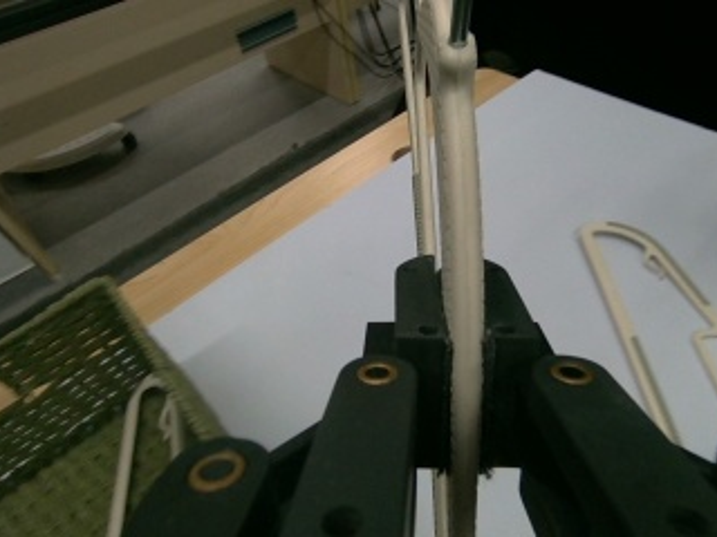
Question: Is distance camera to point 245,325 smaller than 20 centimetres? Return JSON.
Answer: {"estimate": false}

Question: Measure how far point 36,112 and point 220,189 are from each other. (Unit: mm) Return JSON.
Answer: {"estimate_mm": 503}

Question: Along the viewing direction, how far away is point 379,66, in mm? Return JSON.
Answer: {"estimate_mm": 1904}

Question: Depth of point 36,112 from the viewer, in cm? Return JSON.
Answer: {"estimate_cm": 124.4}

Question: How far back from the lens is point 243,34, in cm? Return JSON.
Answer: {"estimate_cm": 145.1}

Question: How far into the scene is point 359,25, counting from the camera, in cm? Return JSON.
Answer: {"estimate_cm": 195.5}

